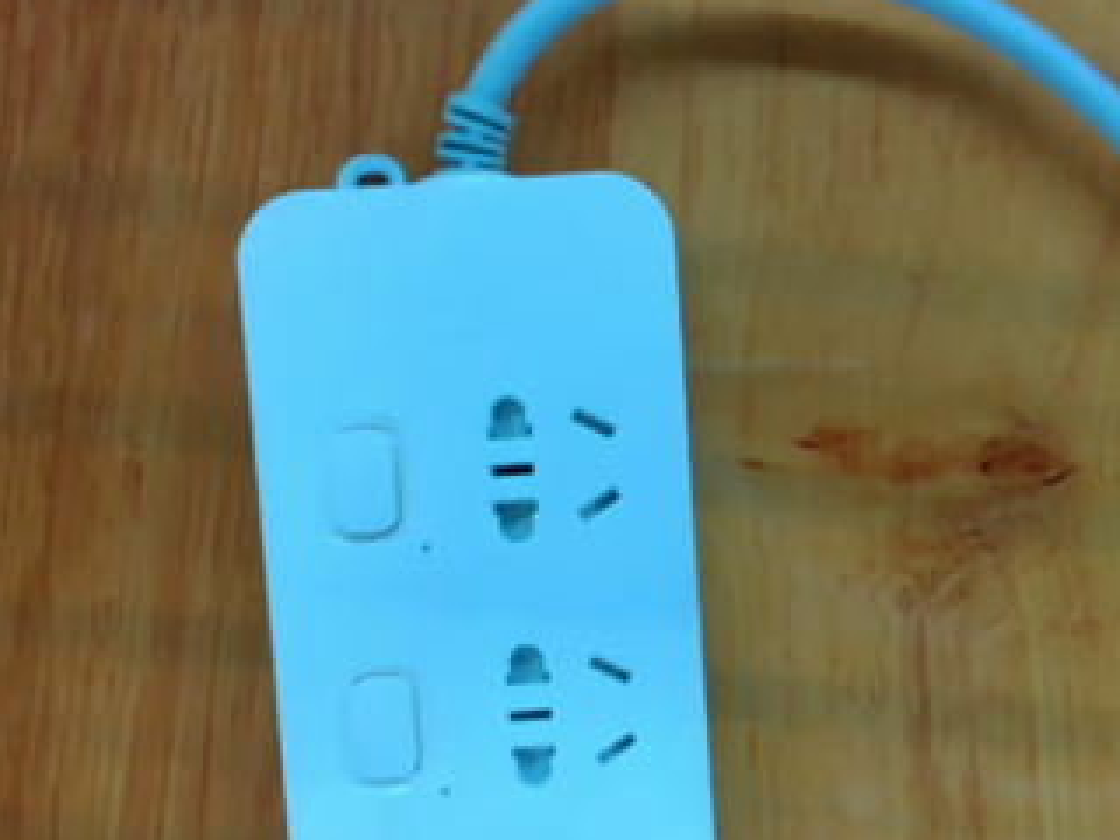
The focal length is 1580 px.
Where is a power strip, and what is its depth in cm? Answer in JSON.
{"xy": [460, 299], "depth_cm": 26.7}
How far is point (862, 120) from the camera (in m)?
0.29
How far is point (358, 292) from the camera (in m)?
0.27
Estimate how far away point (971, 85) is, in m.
0.29
